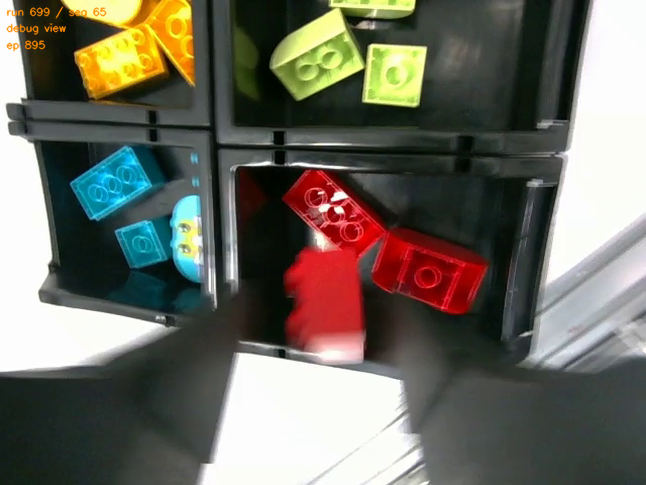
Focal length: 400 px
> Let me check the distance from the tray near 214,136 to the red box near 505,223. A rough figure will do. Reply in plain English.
Best guess: 173 millimetres.
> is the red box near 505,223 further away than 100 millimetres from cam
Yes
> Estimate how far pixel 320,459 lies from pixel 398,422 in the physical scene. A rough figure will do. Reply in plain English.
I get 312 millimetres.
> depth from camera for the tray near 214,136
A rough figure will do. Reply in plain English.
207 millimetres, roughly.
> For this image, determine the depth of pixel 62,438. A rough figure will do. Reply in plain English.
Around 40 millimetres.
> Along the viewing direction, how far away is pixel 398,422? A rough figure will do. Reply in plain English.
About 71 millimetres.
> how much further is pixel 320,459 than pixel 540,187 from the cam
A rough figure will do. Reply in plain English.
133 millimetres, approximately.
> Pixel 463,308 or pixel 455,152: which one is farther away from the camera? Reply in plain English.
That's pixel 463,308.
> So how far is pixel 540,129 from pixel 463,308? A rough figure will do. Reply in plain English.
Around 105 millimetres, point to point.
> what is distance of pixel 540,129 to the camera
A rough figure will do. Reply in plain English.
Around 197 millimetres.
